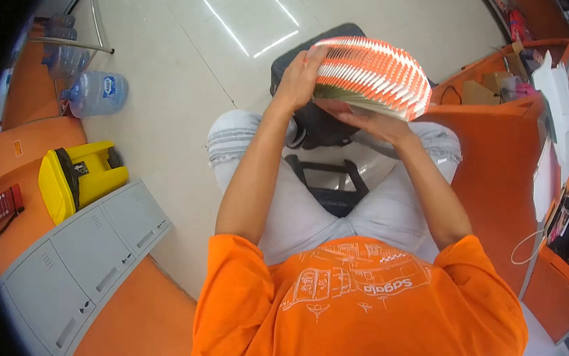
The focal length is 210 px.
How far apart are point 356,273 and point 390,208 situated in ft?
0.745

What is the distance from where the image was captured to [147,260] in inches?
47.31

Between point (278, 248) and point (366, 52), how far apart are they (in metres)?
0.392

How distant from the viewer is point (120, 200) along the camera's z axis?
0.919 meters

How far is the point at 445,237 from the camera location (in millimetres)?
295

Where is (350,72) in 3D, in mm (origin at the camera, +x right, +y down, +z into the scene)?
(92, -154, 263)

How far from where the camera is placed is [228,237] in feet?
0.948

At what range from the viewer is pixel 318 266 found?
339 mm

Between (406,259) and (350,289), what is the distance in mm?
129

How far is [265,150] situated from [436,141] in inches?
16.10

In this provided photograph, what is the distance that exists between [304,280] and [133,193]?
1.232m

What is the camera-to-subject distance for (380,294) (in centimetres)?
24.1

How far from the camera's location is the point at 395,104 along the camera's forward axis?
256mm

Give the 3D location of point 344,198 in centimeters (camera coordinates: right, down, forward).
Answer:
(17.3, 5.8, 58.4)

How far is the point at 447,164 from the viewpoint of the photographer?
390 millimetres

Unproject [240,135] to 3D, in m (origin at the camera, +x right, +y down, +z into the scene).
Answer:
(-0.078, -0.075, 0.358)

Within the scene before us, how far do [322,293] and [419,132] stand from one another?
0.457m

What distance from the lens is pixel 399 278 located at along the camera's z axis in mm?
257
